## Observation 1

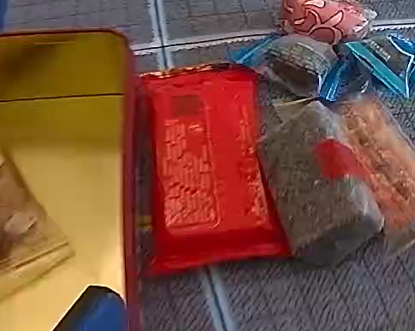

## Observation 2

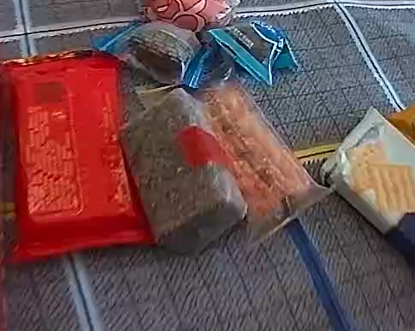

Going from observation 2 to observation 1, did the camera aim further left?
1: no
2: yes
2
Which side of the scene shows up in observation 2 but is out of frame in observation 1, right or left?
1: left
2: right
2
